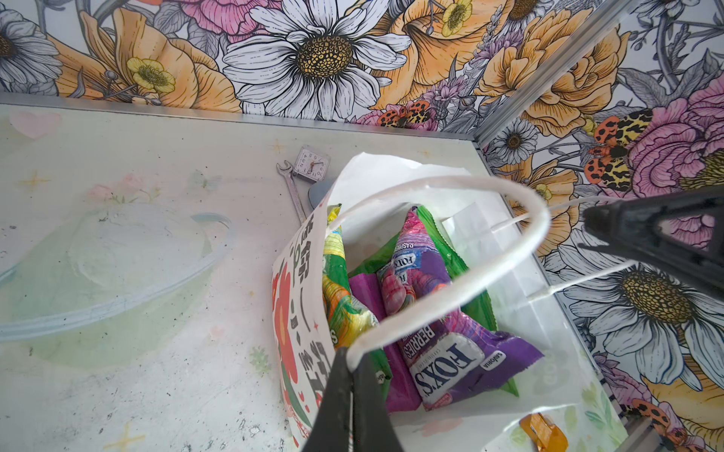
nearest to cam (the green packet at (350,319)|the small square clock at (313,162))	the green packet
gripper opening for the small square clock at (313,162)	2.3 inches
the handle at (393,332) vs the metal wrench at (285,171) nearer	the handle
